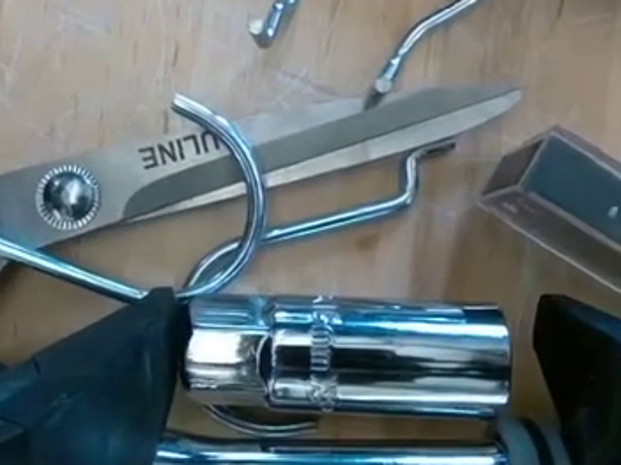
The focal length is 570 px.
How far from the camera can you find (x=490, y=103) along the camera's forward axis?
4.64 inches

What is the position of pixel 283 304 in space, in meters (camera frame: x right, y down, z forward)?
(-0.005, 0.013, 0.104)

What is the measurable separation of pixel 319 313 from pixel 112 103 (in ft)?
0.199

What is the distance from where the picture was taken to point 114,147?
0.366ft

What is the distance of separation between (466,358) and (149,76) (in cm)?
8.2

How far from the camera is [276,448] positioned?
0.324 ft

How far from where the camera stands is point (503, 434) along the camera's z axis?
10.3 centimetres

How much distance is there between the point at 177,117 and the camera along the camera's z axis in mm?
116

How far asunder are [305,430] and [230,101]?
0.067m

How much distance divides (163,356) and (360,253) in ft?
0.143

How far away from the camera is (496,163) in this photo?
4.64 inches

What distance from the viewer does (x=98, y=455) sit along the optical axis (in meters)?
0.074

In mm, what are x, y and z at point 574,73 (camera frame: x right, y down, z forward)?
(54, -33, 118)

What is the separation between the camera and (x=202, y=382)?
0.326 ft

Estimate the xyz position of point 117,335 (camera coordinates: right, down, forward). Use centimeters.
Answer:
(-2.9, 1.5, 8.4)

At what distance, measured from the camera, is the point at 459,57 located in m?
0.118

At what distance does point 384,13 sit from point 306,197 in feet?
0.136

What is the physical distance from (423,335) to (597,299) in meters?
0.042
